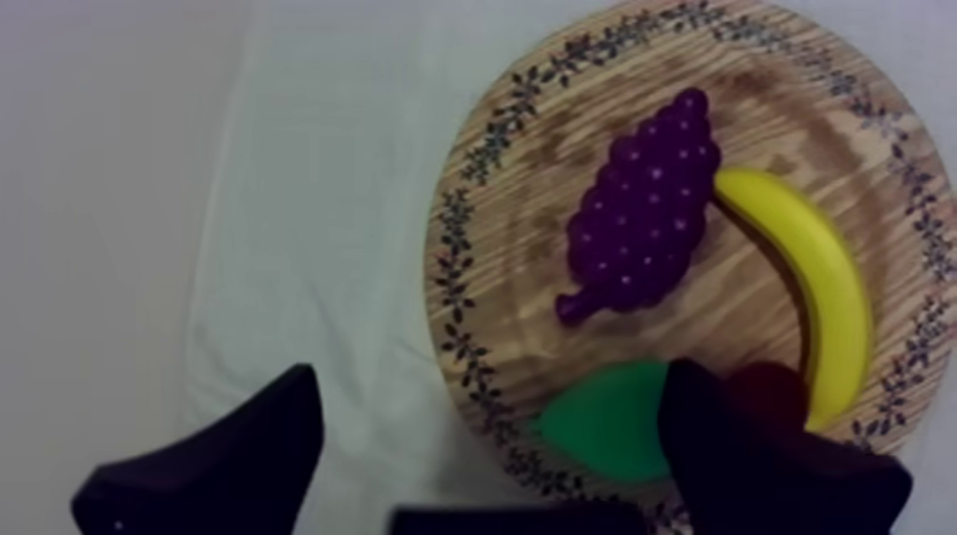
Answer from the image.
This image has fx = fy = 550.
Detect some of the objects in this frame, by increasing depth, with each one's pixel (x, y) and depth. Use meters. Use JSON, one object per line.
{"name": "yellow toy banana", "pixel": [835, 295], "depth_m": 0.229}
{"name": "purple toy grapes", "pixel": [633, 236], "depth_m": 0.260}
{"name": "round wooden plate", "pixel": [791, 100], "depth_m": 0.269}

